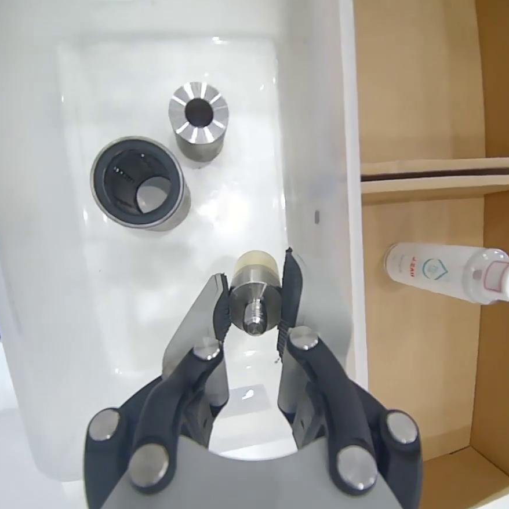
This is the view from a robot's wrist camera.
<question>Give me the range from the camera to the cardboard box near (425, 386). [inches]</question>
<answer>Looks like 12.0 in.</answer>
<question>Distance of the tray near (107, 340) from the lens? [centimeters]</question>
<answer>Looks like 23.3 cm.</answer>
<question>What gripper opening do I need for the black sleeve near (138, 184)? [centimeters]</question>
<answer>It's about 5.3 cm across.</answer>
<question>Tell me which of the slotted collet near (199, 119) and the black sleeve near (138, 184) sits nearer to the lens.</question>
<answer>It looks like the slotted collet is nearer.</answer>
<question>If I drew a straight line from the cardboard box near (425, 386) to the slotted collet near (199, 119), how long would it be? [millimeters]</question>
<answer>I'd say 342 mm.</answer>
